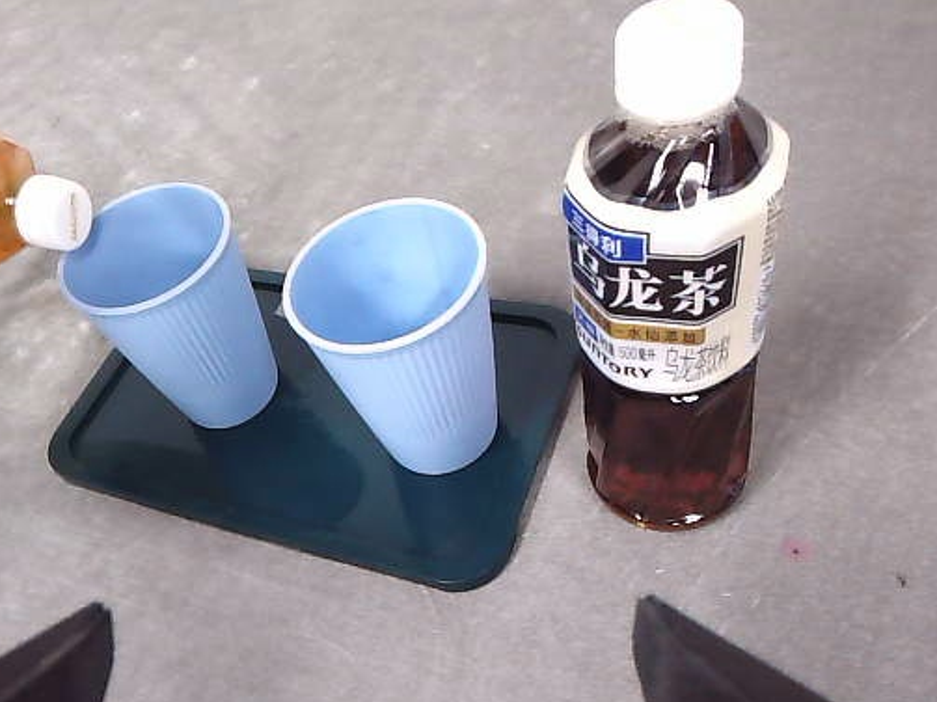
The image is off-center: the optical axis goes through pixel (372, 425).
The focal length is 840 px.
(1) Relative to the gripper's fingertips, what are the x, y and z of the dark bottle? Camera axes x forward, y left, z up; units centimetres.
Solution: (12.1, -8.6, 6.6)
